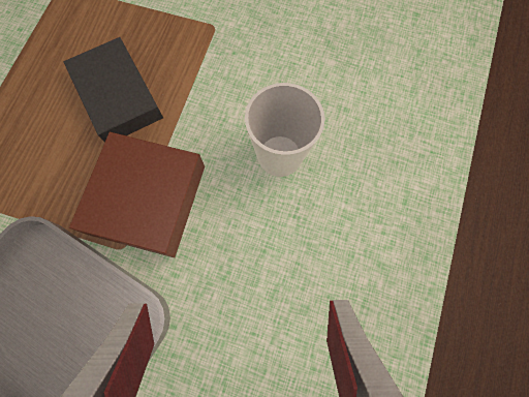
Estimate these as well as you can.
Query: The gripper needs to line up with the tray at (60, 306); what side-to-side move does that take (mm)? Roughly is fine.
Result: 184 millimetres left
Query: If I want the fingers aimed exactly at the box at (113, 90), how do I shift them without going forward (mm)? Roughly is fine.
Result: 150 millimetres left, then 56 millimetres up
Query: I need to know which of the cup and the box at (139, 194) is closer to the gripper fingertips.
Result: The box
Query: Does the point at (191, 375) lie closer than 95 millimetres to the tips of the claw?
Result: No
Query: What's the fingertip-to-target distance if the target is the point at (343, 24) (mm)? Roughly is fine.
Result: 411 millimetres
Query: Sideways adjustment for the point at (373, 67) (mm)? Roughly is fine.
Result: 144 millimetres right
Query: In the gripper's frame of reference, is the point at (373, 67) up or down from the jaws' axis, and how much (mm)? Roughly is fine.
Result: 76 millimetres up
